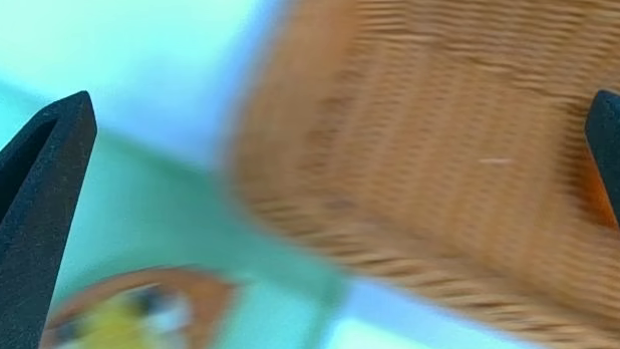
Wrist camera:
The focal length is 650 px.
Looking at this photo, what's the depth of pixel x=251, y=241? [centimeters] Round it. 36 centimeters
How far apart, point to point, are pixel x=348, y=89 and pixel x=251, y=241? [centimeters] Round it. 11 centimeters
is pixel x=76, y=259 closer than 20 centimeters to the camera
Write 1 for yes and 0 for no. 0
